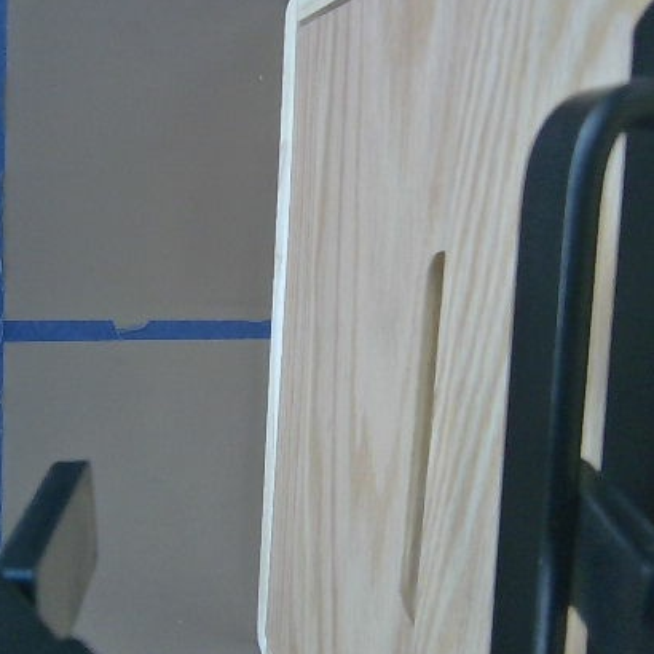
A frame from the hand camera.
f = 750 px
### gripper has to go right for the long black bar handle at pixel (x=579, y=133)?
yes

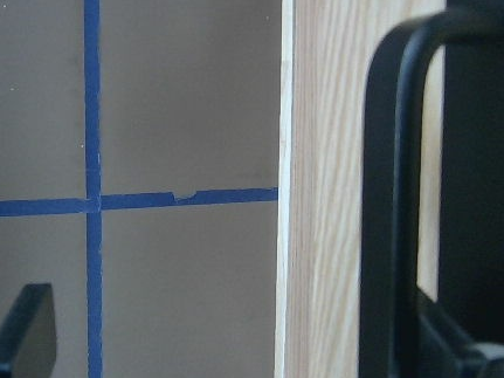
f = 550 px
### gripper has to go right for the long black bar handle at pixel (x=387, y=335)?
yes

